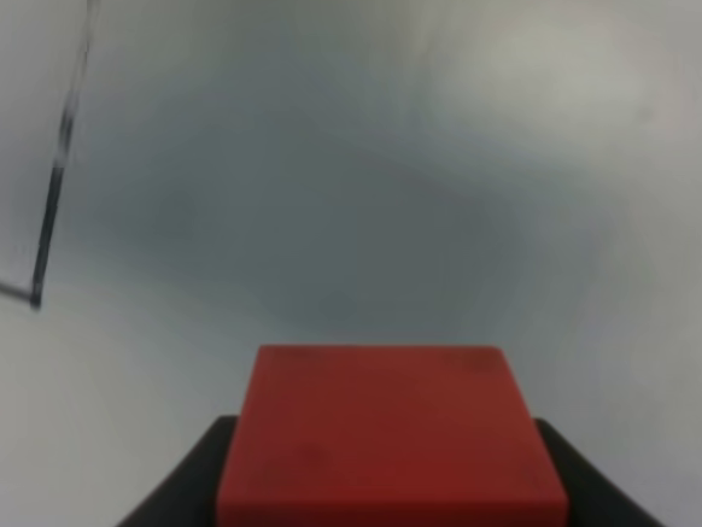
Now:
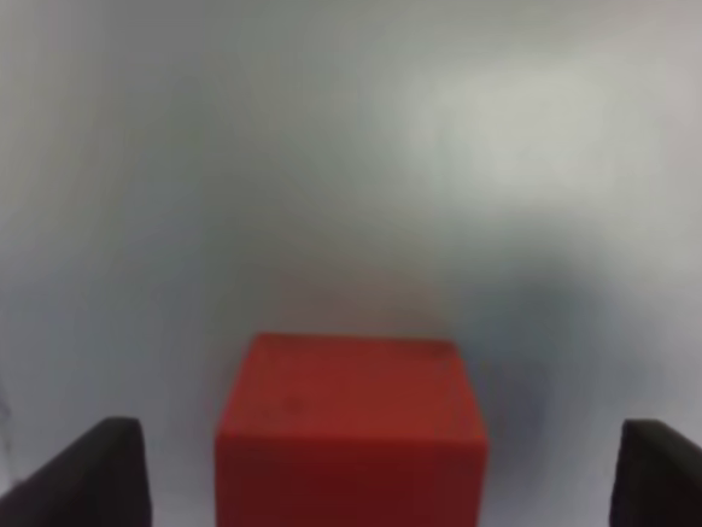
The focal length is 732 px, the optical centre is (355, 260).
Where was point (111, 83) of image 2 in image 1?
out of view
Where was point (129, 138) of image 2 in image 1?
out of view
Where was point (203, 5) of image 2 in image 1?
out of view
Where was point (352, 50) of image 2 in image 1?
out of view
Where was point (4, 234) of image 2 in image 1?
out of view
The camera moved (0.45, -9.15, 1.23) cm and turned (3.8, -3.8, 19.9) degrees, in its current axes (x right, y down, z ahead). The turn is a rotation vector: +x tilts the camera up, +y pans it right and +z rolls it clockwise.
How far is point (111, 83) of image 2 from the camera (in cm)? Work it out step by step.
Match in image 1: out of view, so can't triangulate
Depth ≈ 12.2 cm
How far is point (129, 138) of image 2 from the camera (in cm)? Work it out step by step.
Match in image 1: out of view, so can't triangulate
Depth ≈ 12.5 cm
